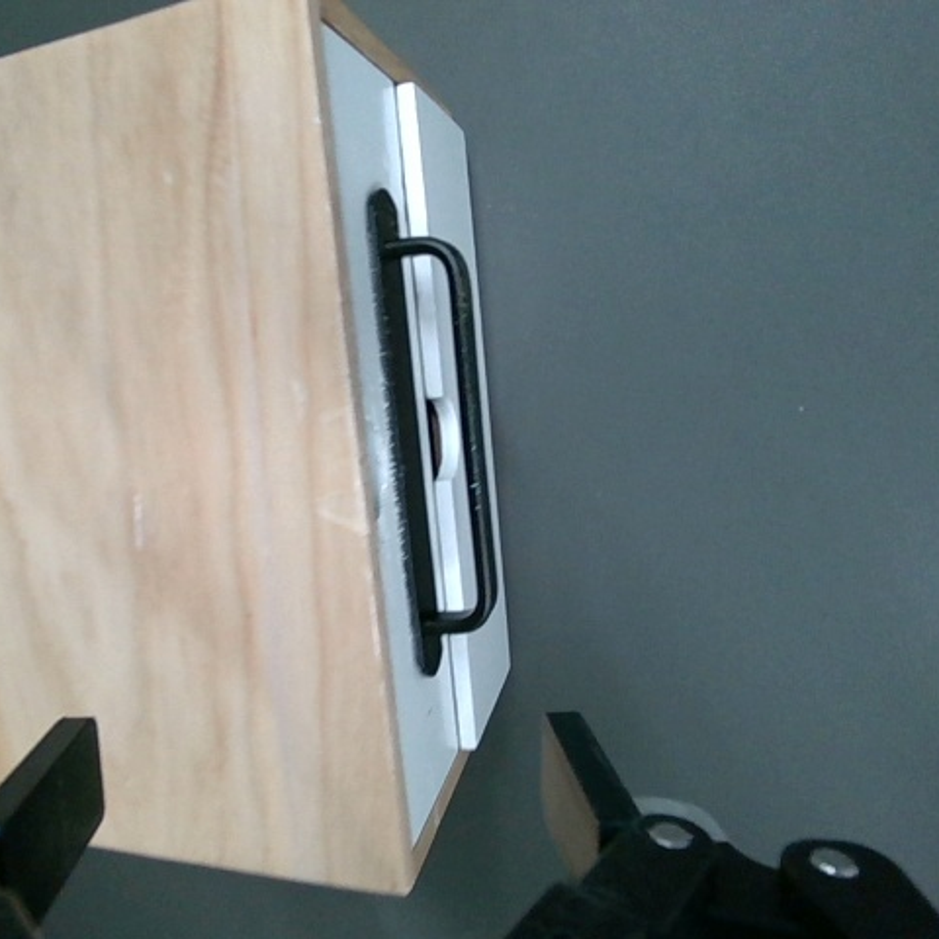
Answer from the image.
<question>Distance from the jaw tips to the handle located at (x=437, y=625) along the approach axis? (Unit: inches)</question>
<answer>6.4</answer>
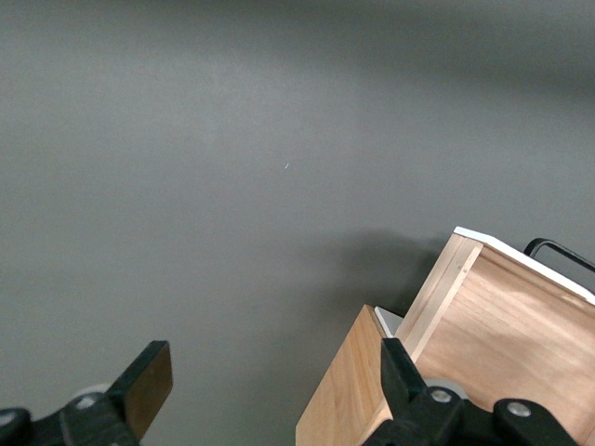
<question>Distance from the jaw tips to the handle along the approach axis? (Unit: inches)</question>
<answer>10.3</answer>
